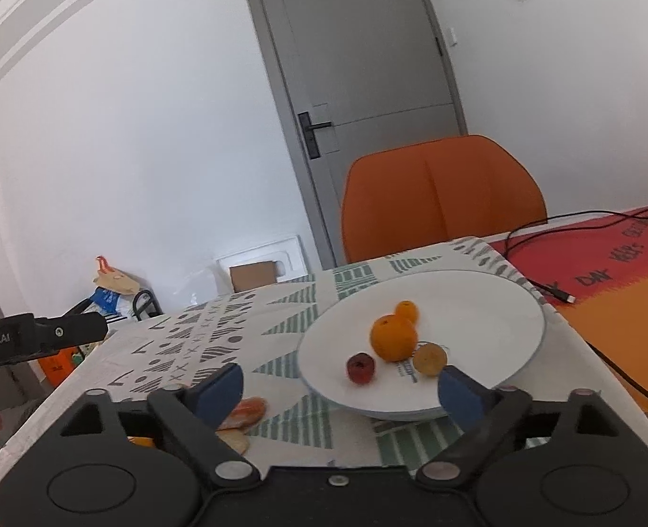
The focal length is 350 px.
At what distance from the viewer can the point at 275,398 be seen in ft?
0.961

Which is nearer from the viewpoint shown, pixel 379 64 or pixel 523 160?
pixel 523 160

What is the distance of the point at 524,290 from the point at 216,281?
1.592 metres

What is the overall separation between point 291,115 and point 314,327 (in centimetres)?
149.0

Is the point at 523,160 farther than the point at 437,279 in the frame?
Yes

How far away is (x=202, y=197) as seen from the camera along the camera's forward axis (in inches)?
68.22

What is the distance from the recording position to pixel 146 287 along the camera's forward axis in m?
1.880

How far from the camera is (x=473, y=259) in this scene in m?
0.438

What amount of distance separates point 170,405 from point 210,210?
178.7 cm

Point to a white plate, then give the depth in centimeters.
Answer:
(484,303), 30.1 centimeters

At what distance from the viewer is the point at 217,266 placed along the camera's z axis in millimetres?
1787

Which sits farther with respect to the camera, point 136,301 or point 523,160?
point 136,301

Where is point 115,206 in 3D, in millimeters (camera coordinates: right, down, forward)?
(-1179, -337, 1740)

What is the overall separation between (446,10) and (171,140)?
1492 mm

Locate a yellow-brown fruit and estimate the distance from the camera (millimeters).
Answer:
(429, 358), 254 millimeters

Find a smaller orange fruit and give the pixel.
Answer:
(407, 311)

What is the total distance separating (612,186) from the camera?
66.6cm

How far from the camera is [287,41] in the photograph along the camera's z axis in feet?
4.843

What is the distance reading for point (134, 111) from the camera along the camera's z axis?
5.209ft

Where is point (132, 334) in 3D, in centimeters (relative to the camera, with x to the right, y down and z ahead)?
(-34.2, 12.1, 55.6)

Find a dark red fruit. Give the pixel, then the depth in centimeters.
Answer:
(360, 368), 26.9 centimeters
